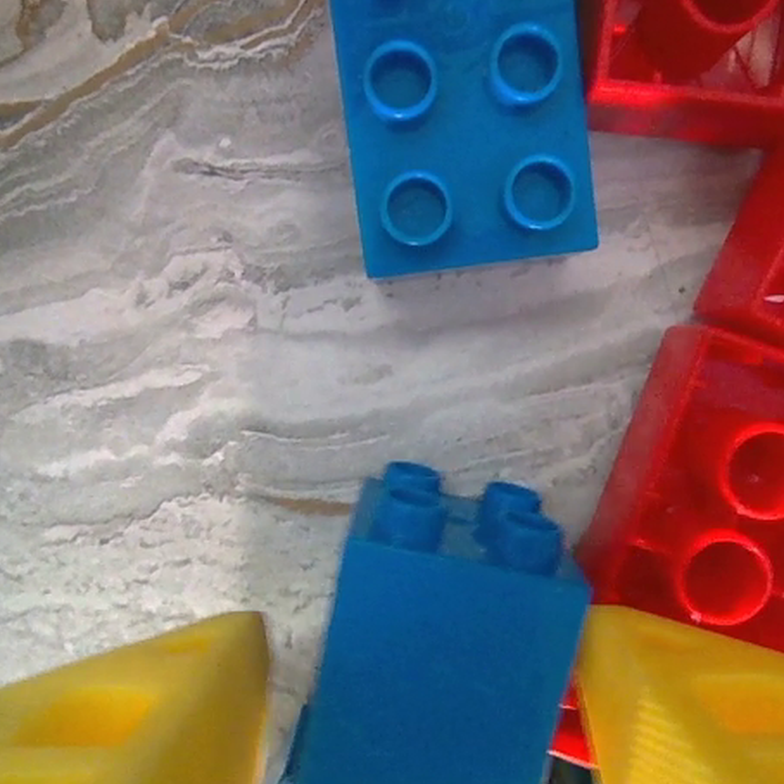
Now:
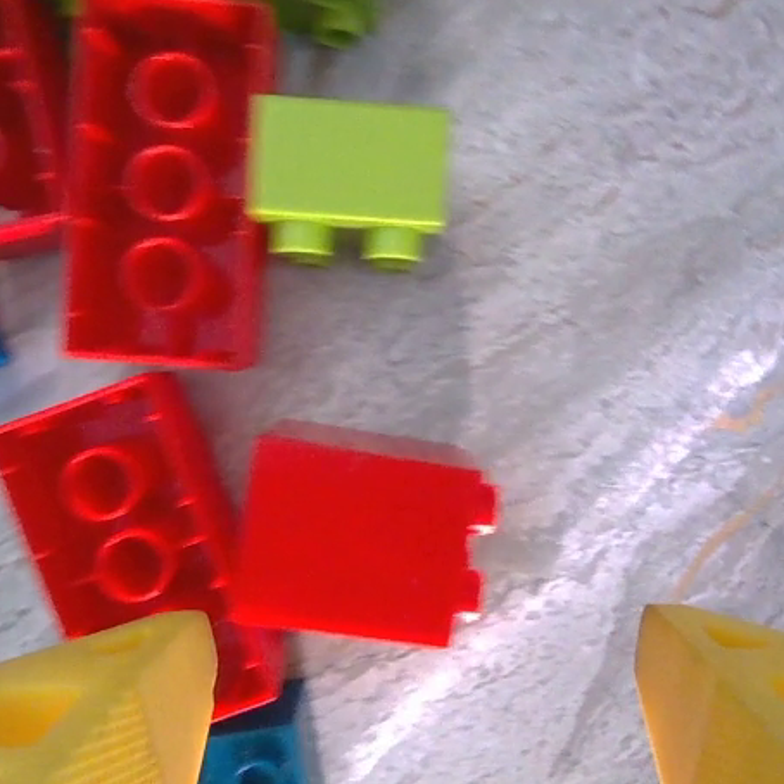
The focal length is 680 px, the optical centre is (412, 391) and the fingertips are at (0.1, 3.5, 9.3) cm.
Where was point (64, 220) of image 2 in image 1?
out of view
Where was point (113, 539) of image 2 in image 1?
[722, 534]
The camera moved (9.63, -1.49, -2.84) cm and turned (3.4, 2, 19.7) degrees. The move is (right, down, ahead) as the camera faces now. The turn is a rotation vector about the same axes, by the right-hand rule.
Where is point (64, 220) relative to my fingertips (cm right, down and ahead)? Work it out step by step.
In image 1: out of view, so can't triangulate
Depth ≈ 11.7 cm
Right of the camera = (x − centre x) × depth / focal length = (64 − 412) × 11.7 / 680 = -6.0 cm
Down from the camera = (y − centre y) × depth / focal length = (220 − 391) × 11.7 / 680 = -2.9 cm
Offset = (right, down, depth) − fingertips = (-6.0, -2.9, 11.7) − (0.1, 3.5, 9.3) = (-6.1, -6.4, 2.4) cm
Between the fingers? no
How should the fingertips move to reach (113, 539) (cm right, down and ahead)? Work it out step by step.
In image 1: (722, 534)
Lens distortion: small
Corrected for the turn = (722, 534) rotated by (-3.4, -2, -19.7) degrees = (733, 464)
Disparity in x = 733 − 113 = 620 px
Pixels from centre = 733 − 412 = 321 px
Depth = (focal length × move right − pixels from centre × move ahead) / disparity = (680 × 9.63 − 321 × (-2.84)) / 620 = (6548.4 − (-911.64)) / 620 = 7460.04 / 620 = 12.0 cm
Right of the camera = (x − centre x) × depth / focal length = (113 − 412) × 12.0 / 680 = -5.3 cm
Down from the camera = (y − centre y) × depth / focal length = (539 − 391) × 12.0 / 680 = 2.6 cm
Offset = (right, down, depth) − fingertips = (-5.3, 2.6, 12.0) − (0.1, 3.5, 9.3) = (-5.4, -0.9, 2.7) cm
Between the fingers? no
